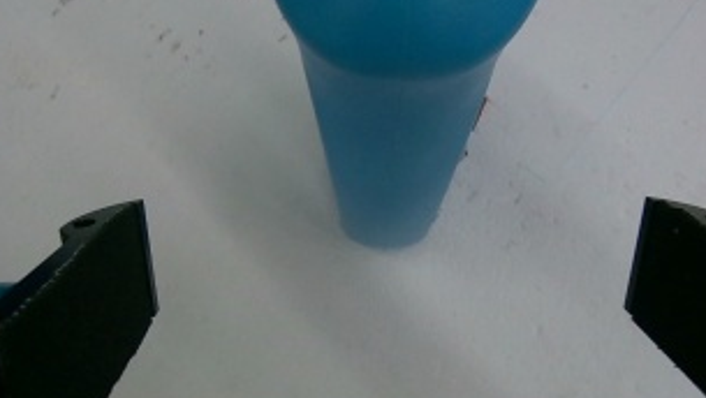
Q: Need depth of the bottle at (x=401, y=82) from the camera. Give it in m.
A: 0.084 metres or so.
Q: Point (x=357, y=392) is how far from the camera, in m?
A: Looks like 0.207 metres.
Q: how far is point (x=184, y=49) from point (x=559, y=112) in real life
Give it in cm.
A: I get 19.0 centimetres.
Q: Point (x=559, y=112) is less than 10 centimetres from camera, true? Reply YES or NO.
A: NO
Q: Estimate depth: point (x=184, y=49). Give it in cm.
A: Somewhere near 25.8 centimetres.
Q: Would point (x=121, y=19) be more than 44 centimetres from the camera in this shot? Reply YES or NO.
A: NO
